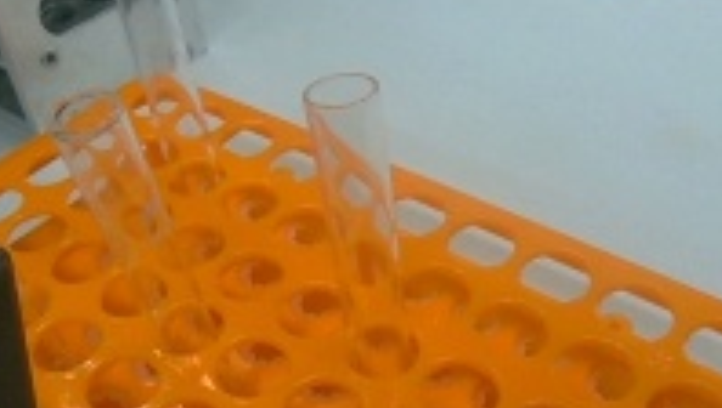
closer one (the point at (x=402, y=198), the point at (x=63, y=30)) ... the point at (x=402, y=198)
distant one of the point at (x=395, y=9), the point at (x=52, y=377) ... the point at (x=395, y=9)
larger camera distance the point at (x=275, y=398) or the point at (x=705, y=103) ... the point at (x=705, y=103)
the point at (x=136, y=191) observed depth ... 16.7 cm
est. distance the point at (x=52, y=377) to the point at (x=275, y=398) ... 5.6 cm
